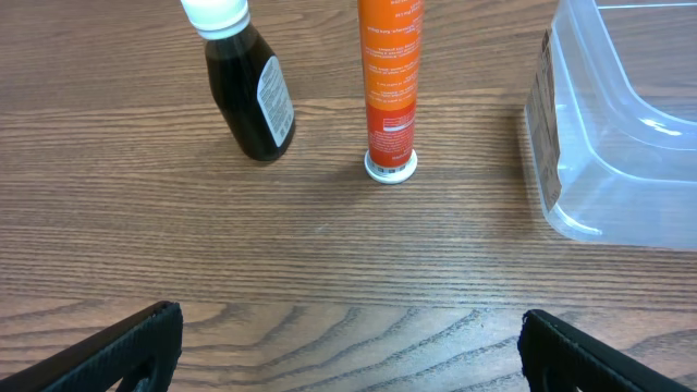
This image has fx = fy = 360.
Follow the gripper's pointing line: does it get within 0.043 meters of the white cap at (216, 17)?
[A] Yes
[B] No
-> B
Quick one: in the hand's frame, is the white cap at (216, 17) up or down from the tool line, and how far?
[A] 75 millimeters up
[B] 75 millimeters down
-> A
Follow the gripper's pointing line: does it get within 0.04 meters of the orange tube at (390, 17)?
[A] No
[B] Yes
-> A
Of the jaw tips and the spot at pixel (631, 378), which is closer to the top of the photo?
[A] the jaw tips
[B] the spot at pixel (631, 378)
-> A
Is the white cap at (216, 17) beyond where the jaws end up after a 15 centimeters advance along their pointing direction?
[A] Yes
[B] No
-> B
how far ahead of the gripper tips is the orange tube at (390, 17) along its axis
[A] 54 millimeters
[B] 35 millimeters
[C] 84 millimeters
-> C
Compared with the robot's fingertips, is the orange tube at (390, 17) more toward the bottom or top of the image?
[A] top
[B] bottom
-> A
